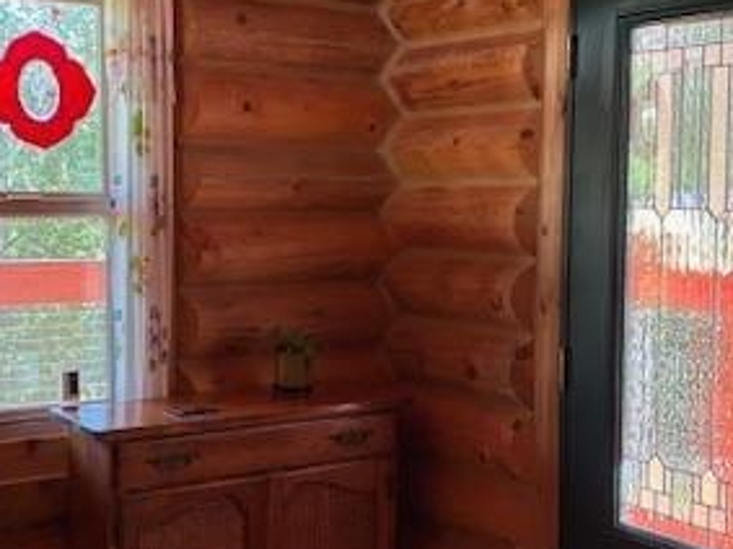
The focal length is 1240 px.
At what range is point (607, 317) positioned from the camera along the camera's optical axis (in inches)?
124

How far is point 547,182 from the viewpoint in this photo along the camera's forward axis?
333 centimetres

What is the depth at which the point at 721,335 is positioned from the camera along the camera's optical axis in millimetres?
2866

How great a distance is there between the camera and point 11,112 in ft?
11.3

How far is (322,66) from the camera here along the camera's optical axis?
12.9ft

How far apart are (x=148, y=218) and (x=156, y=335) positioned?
0.34m

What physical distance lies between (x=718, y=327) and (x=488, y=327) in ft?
2.86

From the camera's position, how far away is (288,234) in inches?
153

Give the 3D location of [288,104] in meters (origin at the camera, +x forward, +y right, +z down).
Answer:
(3.86, -0.24, -0.53)

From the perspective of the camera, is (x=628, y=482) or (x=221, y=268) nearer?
(x=628, y=482)

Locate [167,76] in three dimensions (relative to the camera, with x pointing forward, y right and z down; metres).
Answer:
(3.58, -0.57, -0.57)

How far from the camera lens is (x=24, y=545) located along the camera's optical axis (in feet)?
11.4

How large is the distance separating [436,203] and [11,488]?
1.49 m

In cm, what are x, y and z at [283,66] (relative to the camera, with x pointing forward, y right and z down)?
(385, -26, -65)

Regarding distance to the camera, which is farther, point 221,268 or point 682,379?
point 221,268

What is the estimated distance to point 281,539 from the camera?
3454mm

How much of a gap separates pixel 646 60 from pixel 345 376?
1.50m

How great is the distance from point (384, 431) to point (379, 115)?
3.49 ft

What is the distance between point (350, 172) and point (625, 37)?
118cm

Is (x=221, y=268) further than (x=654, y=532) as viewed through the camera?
Yes

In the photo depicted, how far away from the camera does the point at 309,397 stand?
3.63m
